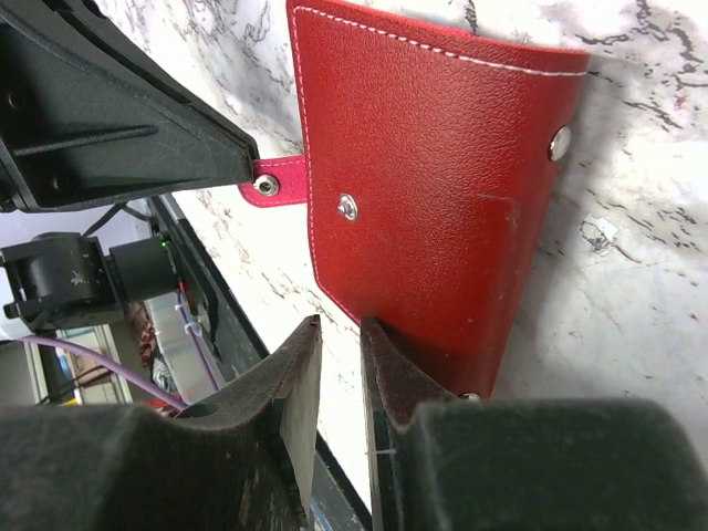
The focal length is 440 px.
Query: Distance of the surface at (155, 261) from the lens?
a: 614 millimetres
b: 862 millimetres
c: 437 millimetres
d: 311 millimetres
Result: c
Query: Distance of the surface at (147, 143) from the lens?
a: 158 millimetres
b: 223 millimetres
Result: a
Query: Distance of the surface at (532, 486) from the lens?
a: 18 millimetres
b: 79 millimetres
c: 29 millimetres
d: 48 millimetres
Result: c
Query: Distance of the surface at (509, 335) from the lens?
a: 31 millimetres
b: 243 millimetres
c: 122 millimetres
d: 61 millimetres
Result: c
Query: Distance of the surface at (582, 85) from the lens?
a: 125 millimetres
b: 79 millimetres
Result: b
